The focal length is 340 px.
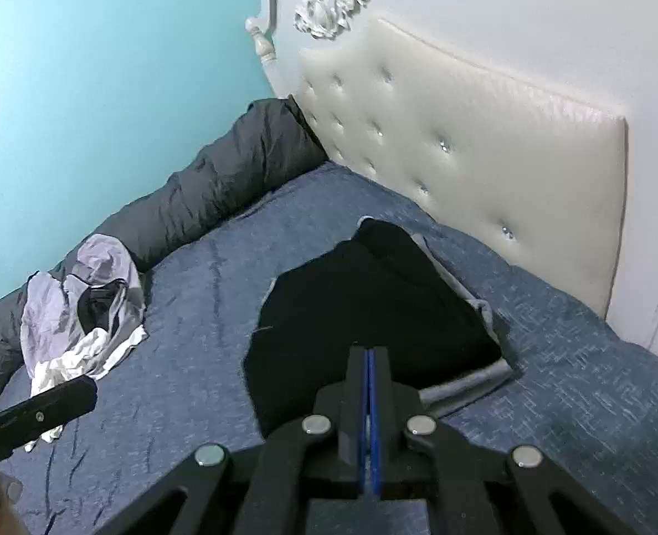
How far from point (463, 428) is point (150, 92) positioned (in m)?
1.310

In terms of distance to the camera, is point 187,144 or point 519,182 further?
point 187,144

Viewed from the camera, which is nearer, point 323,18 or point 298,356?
point 298,356

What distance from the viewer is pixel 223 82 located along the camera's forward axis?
1062 millimetres

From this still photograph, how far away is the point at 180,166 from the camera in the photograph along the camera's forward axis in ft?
3.746

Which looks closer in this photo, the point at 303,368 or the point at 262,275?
the point at 303,368

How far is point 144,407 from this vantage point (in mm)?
499

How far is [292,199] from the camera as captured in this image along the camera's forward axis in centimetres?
86.1

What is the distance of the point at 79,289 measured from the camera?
0.764m

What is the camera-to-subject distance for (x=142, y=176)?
110.7 centimetres

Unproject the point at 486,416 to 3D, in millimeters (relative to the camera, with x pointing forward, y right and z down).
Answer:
(252, 134, 130)

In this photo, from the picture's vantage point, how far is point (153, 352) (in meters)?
0.614

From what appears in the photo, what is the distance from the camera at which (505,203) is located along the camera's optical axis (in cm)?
34.2

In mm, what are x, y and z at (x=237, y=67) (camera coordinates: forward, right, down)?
(1052, -352, -718)

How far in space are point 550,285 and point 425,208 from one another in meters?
0.269

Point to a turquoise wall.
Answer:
(64, 57)

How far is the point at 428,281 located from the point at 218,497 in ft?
0.892

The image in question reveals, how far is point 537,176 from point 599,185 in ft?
0.234
